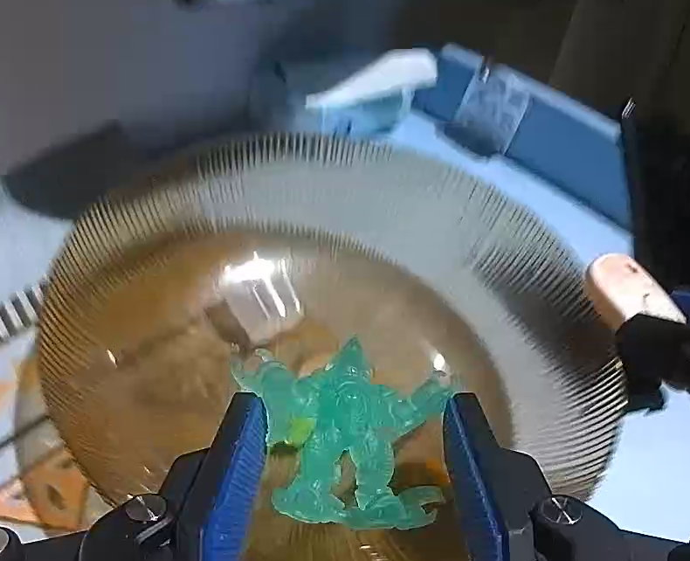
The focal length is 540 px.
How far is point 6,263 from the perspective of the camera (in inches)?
11.56

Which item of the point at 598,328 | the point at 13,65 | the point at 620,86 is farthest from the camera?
the point at 620,86

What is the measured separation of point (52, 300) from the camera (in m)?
0.202

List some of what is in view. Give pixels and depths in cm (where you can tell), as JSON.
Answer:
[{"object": "bowl", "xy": [182, 245], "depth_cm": 29.2}, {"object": "translucent green figurine", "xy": [353, 438]}]

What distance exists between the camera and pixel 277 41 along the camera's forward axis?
0.441 meters

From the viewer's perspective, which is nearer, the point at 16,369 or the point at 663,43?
the point at 16,369

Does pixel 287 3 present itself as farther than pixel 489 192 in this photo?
Yes

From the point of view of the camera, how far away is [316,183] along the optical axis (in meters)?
0.338

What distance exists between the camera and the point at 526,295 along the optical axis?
0.986 ft

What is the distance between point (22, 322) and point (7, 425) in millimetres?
69

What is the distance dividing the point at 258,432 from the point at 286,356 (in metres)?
0.178

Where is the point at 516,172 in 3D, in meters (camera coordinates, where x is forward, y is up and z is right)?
(0.502, 0.106, 0.169)

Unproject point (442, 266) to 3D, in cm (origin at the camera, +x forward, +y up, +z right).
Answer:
(34.3, 0.9, 6.3)

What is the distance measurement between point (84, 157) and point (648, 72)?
215.3 cm

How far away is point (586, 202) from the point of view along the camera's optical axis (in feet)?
1.560

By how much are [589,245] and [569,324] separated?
20.0 centimetres

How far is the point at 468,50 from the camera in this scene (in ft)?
2.356

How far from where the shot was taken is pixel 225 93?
1.420 feet
